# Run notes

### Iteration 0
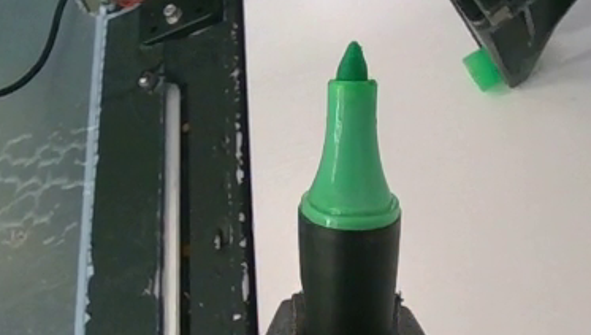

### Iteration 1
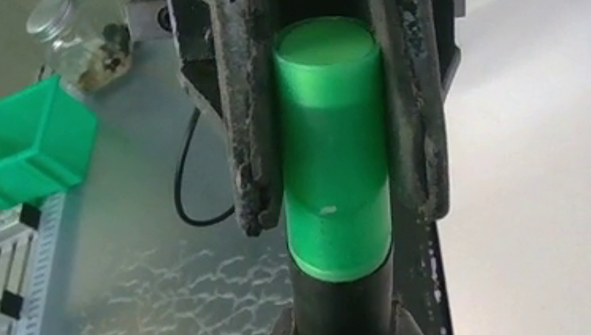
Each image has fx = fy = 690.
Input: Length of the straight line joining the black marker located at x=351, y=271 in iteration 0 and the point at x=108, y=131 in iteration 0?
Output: 0.442 m
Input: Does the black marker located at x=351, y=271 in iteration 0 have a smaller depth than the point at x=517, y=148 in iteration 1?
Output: yep

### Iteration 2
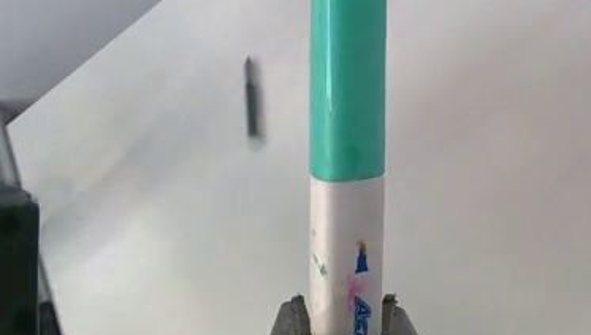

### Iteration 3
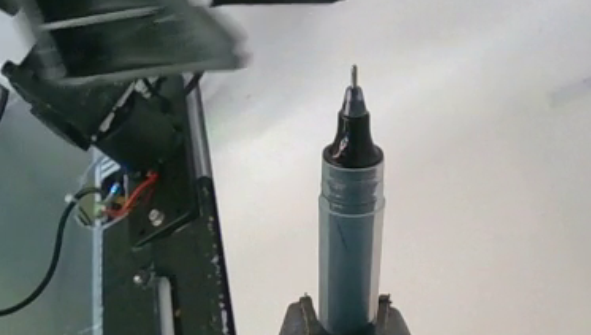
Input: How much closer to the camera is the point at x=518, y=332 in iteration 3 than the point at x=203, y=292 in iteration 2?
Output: 0.154 m
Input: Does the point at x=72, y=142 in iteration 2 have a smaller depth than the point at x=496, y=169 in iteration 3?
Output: nope
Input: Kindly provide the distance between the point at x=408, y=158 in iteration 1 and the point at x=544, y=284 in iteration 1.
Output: 0.412 m
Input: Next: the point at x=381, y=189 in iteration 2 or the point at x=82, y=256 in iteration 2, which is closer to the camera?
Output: the point at x=381, y=189 in iteration 2
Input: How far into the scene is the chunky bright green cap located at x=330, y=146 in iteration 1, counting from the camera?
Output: 0.095 m
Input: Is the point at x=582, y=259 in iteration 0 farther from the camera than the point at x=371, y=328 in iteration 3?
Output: yep
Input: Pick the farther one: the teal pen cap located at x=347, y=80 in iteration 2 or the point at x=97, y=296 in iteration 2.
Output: the point at x=97, y=296 in iteration 2
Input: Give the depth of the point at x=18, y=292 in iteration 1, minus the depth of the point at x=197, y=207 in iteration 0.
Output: 0.377 m
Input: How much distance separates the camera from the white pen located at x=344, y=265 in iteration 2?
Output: 0.108 m
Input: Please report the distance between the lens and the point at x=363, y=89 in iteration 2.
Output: 0.107 m
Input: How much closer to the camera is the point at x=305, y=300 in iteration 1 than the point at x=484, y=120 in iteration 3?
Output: 0.370 m
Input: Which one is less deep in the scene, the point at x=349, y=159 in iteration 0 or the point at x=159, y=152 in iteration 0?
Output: the point at x=349, y=159 in iteration 0
